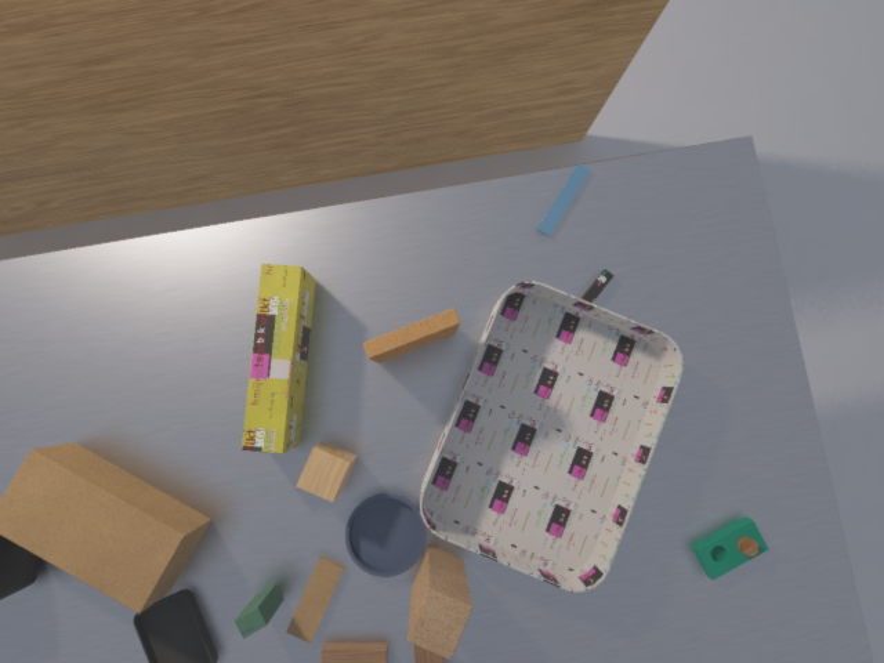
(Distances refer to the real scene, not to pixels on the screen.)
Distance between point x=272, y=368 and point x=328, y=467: 5.3 inches
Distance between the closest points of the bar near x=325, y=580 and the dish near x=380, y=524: 0.7 inches
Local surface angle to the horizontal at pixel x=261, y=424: 0°
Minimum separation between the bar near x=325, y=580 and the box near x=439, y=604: 3.5 inches
